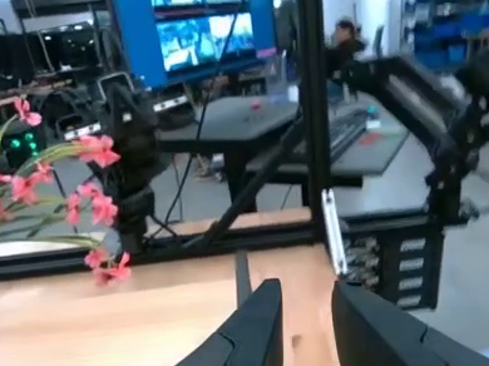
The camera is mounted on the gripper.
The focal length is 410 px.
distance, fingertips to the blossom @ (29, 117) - 44.6cm
